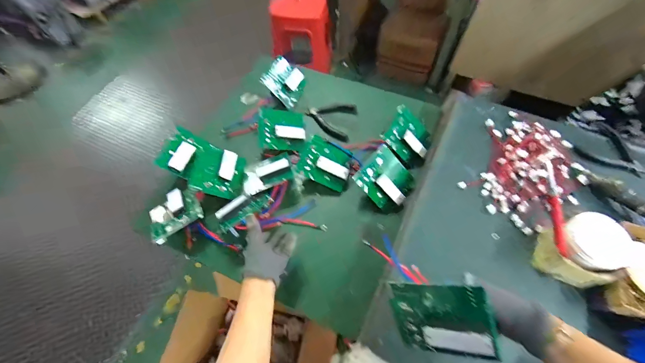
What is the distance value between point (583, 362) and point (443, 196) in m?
0.417

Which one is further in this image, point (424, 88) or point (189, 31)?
point (189, 31)

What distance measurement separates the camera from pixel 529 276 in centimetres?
61.3

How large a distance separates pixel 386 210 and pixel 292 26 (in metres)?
1.296

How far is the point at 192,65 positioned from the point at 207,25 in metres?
0.333

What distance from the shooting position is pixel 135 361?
1187 mm

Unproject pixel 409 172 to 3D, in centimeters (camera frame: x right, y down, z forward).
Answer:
(22.6, -2.3, 72.8)

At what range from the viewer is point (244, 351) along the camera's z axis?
371mm

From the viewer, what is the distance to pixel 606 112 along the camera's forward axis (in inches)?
45.06

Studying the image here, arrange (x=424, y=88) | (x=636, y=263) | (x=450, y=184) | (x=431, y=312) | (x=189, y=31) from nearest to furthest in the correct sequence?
1. (x=431, y=312)
2. (x=636, y=263)
3. (x=450, y=184)
4. (x=424, y=88)
5. (x=189, y=31)

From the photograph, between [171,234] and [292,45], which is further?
[292,45]

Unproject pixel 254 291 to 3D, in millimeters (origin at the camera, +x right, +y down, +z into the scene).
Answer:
(-104, 168, 429)

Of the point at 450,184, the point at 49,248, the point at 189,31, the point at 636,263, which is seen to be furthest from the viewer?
the point at 189,31

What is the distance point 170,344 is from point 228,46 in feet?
6.790

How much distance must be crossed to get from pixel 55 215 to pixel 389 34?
217.1cm

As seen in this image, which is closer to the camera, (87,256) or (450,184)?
(450,184)

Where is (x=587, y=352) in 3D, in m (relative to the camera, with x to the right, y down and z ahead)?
(0.306, 0.198, 0.323)

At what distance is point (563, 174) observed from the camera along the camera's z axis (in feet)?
2.179

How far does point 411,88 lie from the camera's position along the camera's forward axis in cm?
191.3

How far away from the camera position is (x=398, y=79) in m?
1.954

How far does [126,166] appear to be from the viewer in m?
1.655

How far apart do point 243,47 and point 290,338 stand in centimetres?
209.9

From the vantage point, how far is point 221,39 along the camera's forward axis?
220.4 cm
